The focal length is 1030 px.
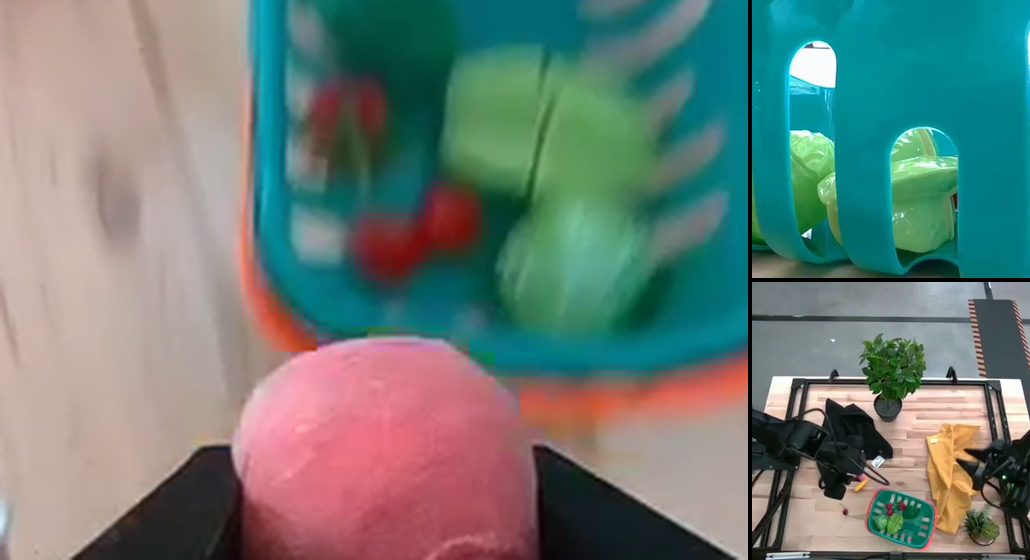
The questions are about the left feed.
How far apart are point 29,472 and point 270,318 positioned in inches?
4.92

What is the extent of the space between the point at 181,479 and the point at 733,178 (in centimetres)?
28.3

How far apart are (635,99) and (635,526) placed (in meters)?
0.329

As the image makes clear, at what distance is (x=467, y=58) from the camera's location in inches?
15.92

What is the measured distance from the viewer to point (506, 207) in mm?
369

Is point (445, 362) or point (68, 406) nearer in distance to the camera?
point (445, 362)

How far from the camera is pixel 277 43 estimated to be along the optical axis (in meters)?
0.287

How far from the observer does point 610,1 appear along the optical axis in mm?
414

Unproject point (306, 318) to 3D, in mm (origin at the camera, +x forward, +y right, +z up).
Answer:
(278, -19, -11)

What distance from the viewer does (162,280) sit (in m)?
0.370

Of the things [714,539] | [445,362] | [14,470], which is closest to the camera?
[445,362]

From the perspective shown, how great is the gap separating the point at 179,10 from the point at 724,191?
0.211 m

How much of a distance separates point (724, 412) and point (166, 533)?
0.336 m

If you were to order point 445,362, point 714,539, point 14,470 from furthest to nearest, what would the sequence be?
point 714,539
point 14,470
point 445,362

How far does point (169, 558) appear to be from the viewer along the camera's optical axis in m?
0.075

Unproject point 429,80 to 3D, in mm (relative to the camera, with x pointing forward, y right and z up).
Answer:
(375, 19, 71)

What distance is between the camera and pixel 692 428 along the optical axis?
1.245 feet

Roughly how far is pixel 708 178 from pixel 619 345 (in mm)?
93

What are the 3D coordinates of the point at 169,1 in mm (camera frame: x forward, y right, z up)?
(398, -80, 108)

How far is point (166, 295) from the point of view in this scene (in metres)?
0.369

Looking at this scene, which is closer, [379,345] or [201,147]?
[379,345]

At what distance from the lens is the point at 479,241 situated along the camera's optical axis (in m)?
0.370

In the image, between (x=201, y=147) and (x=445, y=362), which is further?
(x=201, y=147)
